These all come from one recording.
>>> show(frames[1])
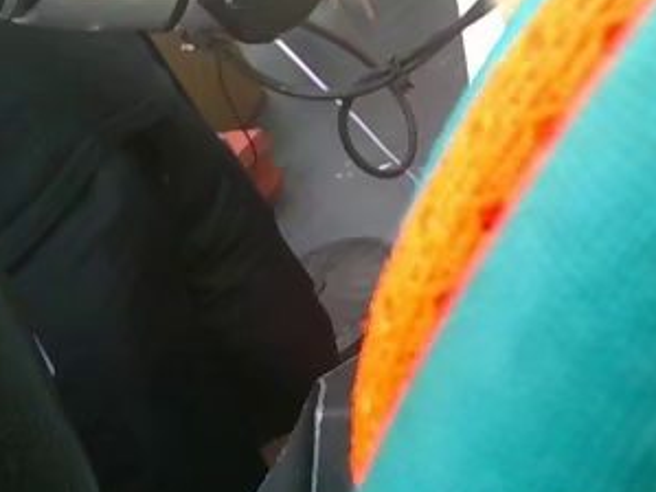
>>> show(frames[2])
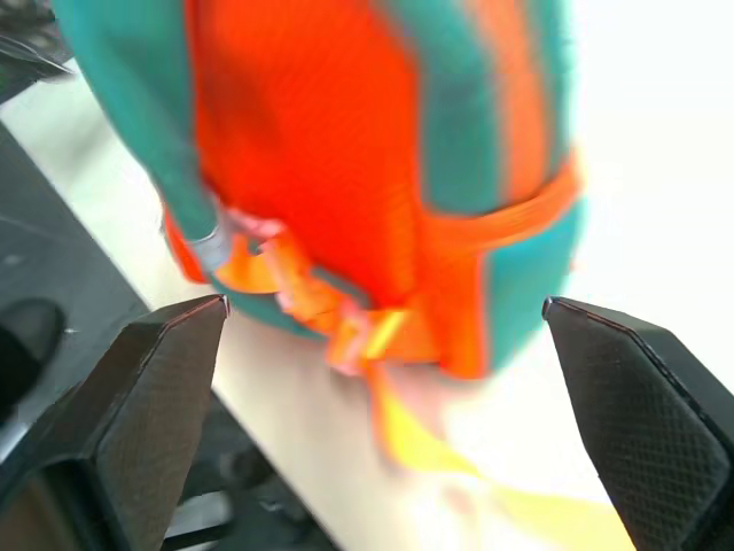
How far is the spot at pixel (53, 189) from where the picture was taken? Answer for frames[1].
0.584m.
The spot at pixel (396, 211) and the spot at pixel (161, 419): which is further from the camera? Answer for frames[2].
The spot at pixel (396, 211).
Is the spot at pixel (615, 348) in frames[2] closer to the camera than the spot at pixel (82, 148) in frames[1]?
Yep.
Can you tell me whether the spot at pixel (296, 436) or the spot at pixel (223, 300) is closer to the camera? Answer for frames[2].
The spot at pixel (223, 300).
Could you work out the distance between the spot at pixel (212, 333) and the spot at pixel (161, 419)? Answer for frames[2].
0.027m.
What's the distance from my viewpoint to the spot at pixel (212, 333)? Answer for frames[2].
0.094m.
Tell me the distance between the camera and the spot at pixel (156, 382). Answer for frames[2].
0.070m.
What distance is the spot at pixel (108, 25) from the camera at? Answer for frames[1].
0.367m.
